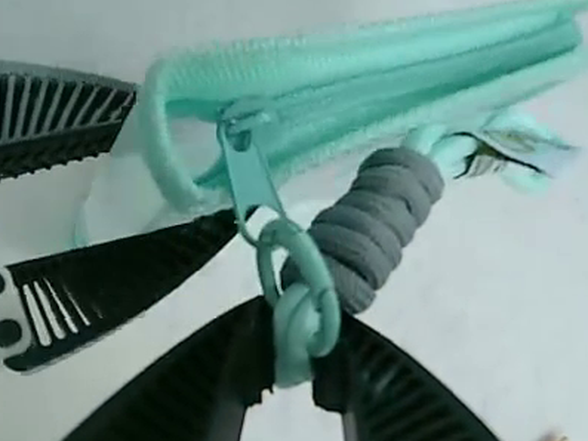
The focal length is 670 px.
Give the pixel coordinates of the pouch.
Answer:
[385,76]

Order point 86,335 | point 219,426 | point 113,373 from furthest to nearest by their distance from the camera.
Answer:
point 113,373, point 86,335, point 219,426

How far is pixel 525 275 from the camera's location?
358mm

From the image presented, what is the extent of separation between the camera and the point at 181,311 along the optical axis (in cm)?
32.3

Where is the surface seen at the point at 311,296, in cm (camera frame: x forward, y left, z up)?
(12.0, -0.3, -1.4)

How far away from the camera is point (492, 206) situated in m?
0.362

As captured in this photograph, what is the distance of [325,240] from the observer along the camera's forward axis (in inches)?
5.25

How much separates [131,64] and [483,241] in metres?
0.205

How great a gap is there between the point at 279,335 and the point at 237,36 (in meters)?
0.263

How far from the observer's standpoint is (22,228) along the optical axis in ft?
1.035

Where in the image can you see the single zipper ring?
(298, 308)

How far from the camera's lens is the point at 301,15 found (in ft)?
1.196

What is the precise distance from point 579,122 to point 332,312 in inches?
12.43

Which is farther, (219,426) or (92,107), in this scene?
(92,107)

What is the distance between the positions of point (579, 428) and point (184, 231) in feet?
0.897

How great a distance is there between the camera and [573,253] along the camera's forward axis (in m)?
0.365

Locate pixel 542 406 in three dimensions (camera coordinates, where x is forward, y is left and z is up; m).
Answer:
(0.345, -0.132, -0.098)

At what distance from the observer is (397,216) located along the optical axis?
0.441 ft

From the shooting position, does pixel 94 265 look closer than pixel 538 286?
Yes
